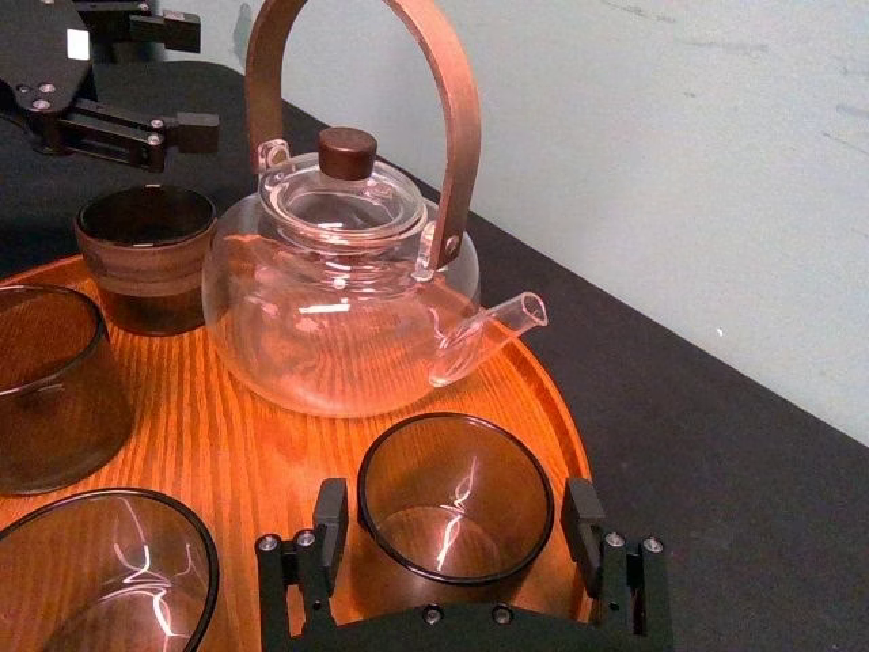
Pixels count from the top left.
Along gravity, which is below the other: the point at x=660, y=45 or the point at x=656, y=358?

the point at x=656, y=358

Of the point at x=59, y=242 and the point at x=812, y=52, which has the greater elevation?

the point at x=812, y=52

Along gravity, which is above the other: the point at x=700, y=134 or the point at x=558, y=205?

the point at x=700, y=134

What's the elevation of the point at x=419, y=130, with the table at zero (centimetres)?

4.0cm

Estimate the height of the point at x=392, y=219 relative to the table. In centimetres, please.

9.6cm

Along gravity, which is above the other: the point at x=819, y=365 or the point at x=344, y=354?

the point at x=344, y=354

